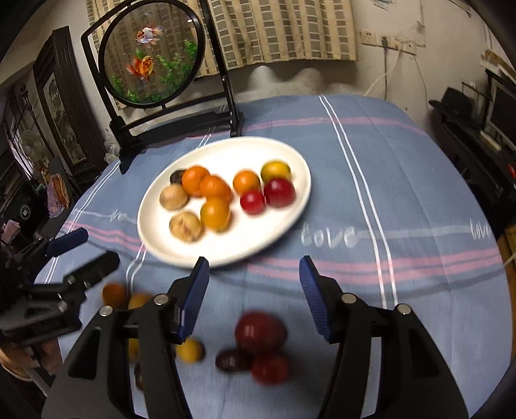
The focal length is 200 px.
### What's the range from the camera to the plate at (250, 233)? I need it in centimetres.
around 23.5cm

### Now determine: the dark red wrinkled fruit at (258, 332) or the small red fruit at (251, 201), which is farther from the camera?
the small red fruit

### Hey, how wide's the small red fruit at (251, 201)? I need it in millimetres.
around 30mm

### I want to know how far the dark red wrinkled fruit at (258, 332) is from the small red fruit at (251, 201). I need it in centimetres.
around 14.9cm

